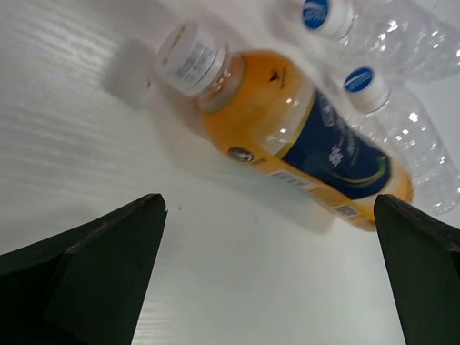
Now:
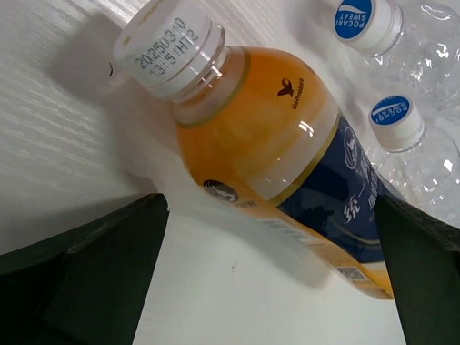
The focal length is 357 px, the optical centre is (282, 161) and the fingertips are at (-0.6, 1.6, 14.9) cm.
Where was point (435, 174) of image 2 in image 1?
[404, 126]
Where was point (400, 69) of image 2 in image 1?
[361, 46]
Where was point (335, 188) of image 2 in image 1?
[320, 142]
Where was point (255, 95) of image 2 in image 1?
[254, 84]
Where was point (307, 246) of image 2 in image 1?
[309, 192]
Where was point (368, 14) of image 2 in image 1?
[326, 8]
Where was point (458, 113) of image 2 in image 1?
[417, 73]
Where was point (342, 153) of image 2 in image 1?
[320, 116]
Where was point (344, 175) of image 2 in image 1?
[324, 131]
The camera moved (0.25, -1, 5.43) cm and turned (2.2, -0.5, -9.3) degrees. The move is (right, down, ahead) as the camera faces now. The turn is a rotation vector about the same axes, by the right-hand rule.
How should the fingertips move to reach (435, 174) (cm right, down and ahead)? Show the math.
In image 1: (404, 126)
Lens distortion: small
Corrected for the turn = (404, 126) rotated by (-2.2, 0.5, 9.3) degrees = (410, 160)
Parallax in x = 410 − 435 = -25 px
Pixels from centre = 410 − 282 = 128 px
Depth = (focal length × move right − pixels from centre × move ahead) ÷ parallax = (357 × 0.25 − 128 × 5.43) ÷ (-25) = (89.25 − 695.04) ÷ (-25) = -605.79 ÷ (-25) = 24.2 cm
Right of the camera = (x − centre x) × depth ÷ focal length = (435 − 282) × 24.2 ÷ 357 = 10.4 cm
Down from the camera = (y − centre y) × depth ÷ focal length = (174 − 161) × 24.2 ÷ 357 = 0.9 cm
Offset = (right, down, depth) − fingertips = (10.4, 0.9, 24.2) − (-0.6, 1.6, 14.9) = (11.0, -0.7, 9.3) cm
Between the fingers? no
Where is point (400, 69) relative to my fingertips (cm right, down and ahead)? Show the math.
In image 1: (361, 46)
Lens distortion: small
Corrected for the turn = (361, 46) rotated by (-2.2, 0.5, 9.3) degrees = (380, 75)
Parallax in x = 380 − 400 = -20 px
Pixels from centre = 380 − 282 = 98 px
Depth = (focal length × move right − pixels from centre × move ahead) ÷ parallax = (357 × 0.25 − 98 × 5.43) ÷ (-20) = (89.25 − 532.14) ÷ (-20) = -442.89 ÷ (-20) = 22.1 cm
Right of the camera = (x − centre x) × depth ÷ focal length = (400 − 282) × 22.1 ÷ 357 = 7.3 cm
Down from the camera = (y − centre y) × depth ÷ focal length = (69 − 161) × 22.1 ÷ 357 = -5.7 cm
Offset = (right, down, depth) − fingertips = (7.3, -5.7, 22.1) − (-0.6, 1.6, 14.9) = (7.9, -7.3, 7.2) cm
Between the fingers? no
